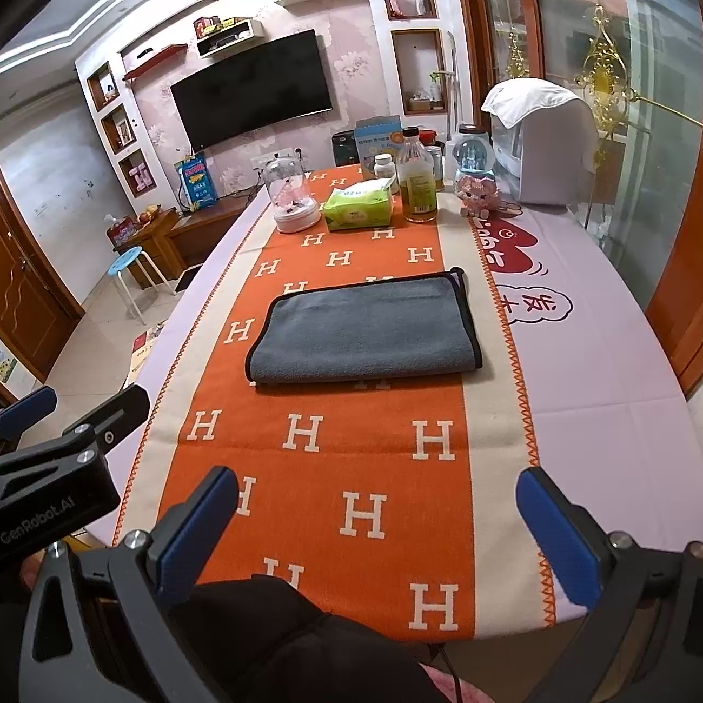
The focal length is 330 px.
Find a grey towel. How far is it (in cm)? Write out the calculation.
Position in the image: (392, 328)
Endpoints: (249, 351), (471, 318)
Span in the image = √((471 − 249)² + (351 − 318)²) = 224 px
Actual span ≈ 30.9 cm
Distance = focal length × actual span / span in the image = 330 × 30.9 / 224 = 45.5 cm
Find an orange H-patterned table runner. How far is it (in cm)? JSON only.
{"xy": [377, 491], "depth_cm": 32.6}
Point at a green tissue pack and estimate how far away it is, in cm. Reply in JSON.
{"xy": [359, 206], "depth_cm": 61.3}
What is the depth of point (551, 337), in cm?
41.3
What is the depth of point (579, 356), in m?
0.39
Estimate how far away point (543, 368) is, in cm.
38.5
